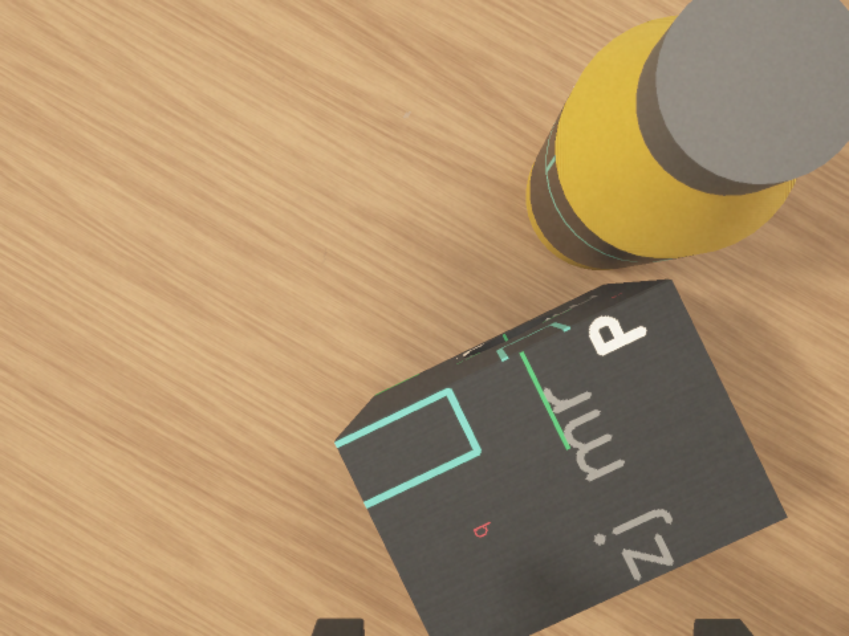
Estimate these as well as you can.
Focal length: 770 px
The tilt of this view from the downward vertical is 3°.
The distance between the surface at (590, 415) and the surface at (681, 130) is 73 mm.
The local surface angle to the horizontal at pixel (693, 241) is 69°.
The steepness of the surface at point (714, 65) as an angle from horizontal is 0°.
